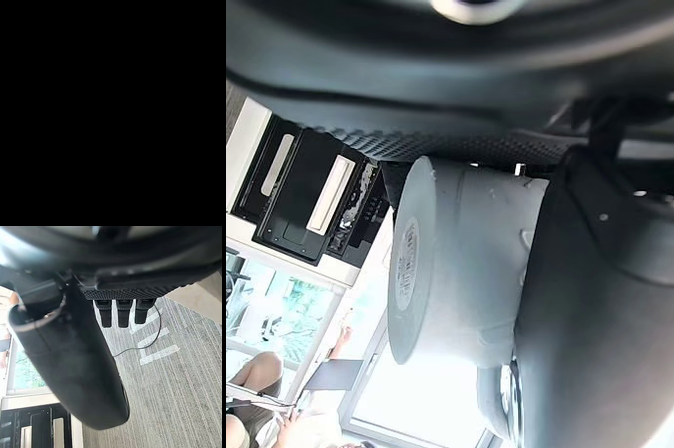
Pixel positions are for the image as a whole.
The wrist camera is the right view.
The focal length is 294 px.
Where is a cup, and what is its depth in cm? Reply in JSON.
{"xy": [451, 265], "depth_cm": 6.9}
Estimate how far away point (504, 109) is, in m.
0.05
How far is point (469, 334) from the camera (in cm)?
7.1
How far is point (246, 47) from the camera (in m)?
0.04
